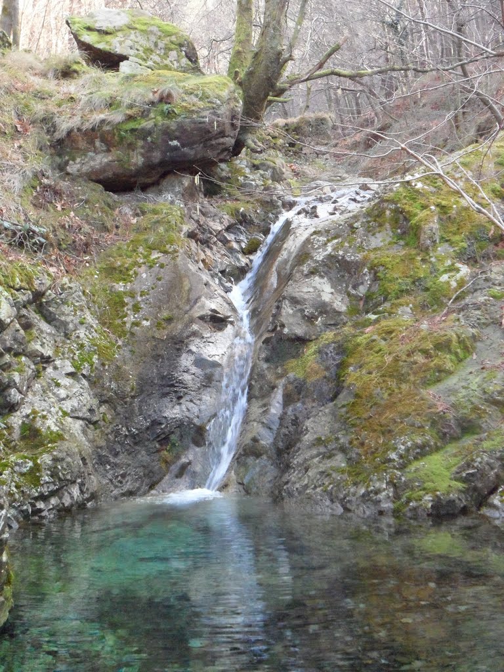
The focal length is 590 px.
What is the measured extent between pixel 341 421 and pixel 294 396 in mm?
1058

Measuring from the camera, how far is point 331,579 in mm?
3660

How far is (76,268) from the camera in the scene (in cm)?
851

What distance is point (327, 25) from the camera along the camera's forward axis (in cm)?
2123

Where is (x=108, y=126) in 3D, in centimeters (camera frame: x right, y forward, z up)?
(-239, 979, 350)

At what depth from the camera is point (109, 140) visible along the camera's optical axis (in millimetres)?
9867

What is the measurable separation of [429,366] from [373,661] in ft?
14.3

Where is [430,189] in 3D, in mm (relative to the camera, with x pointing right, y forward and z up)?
(2801, 9188, 2287)

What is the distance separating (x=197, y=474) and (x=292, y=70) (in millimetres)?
22252

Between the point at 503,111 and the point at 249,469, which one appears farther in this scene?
the point at 503,111

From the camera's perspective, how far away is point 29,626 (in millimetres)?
3047

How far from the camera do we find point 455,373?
21.2 feet

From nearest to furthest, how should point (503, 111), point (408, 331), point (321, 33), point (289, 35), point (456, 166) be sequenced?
point (408, 331)
point (456, 166)
point (503, 111)
point (289, 35)
point (321, 33)

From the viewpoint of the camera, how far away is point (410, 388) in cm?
638

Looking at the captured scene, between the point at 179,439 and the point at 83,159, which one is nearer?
the point at 179,439

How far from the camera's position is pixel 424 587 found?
339cm

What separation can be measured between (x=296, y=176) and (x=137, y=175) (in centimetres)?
567

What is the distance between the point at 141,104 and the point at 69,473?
649 cm

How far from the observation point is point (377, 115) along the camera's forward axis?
16.5m

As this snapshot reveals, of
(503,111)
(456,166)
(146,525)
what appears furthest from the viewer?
(503,111)

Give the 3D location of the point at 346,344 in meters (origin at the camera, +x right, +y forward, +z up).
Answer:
(1.20, 7.48, -0.10)

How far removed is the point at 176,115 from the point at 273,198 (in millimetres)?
2889
